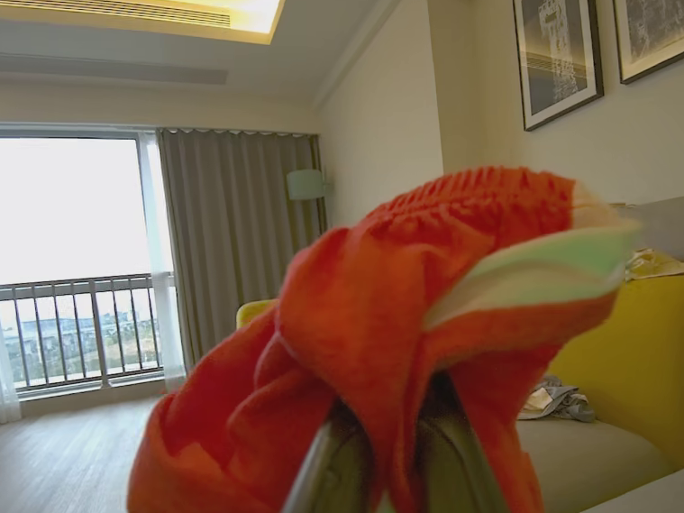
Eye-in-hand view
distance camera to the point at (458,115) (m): 2.105
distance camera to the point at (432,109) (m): 2.117
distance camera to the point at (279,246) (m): 3.565
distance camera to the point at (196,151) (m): 3.389
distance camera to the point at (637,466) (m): 0.748
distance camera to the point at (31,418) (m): 3.004
